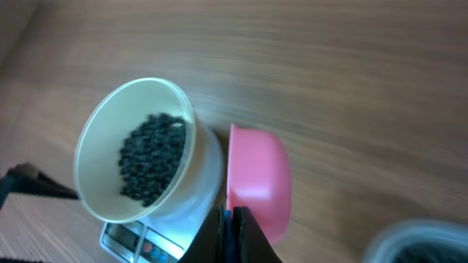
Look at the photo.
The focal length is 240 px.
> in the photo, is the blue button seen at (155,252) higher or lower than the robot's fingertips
Lower
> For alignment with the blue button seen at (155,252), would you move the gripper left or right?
Left
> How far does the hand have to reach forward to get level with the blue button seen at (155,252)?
13.9 cm
